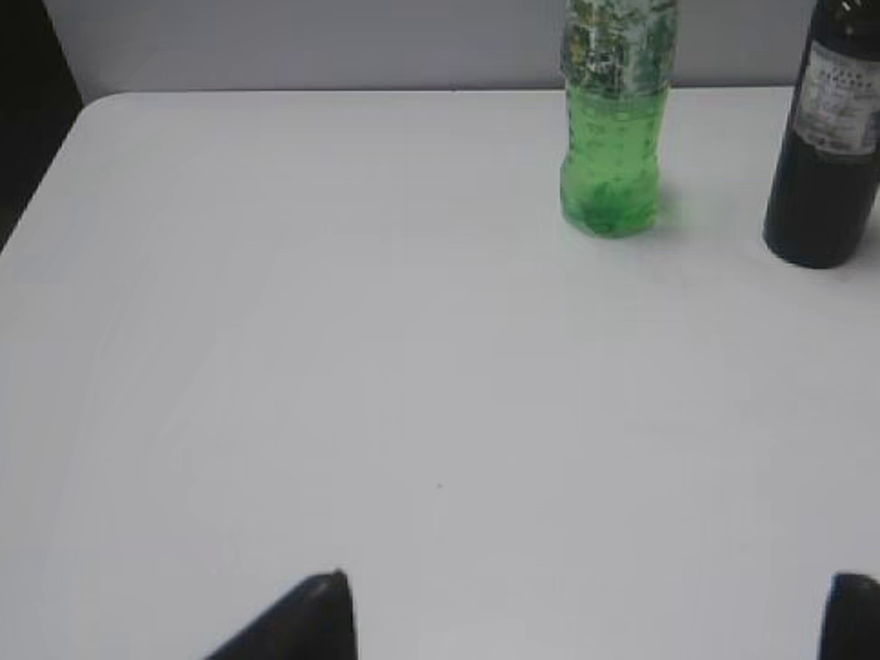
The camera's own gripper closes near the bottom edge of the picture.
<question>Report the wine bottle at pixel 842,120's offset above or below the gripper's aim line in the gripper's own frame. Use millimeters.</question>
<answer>48 up</answer>
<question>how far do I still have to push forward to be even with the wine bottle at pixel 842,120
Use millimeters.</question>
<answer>364</answer>
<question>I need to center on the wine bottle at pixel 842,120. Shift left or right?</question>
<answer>right</answer>
